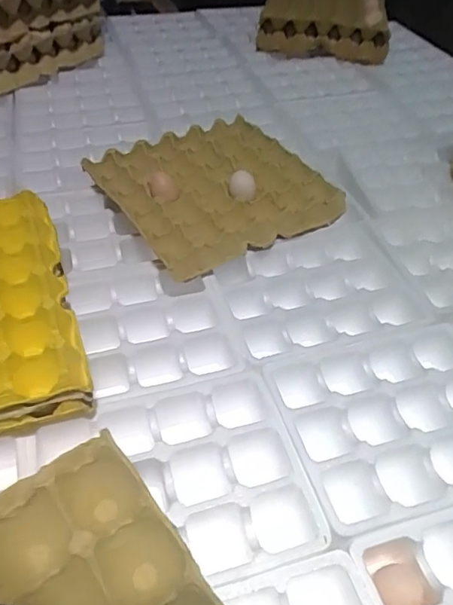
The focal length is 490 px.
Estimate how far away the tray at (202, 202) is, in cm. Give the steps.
Opposite edges: (81, 161), (345, 207)
Real size ≈ 39.4 cm
Size in pixels = √((345 − 81)² + (207 − 161)²) = 268 px
Distance = focal length × real size / size in pixels = 490 × 39.4 / 268 = 72.0 cm
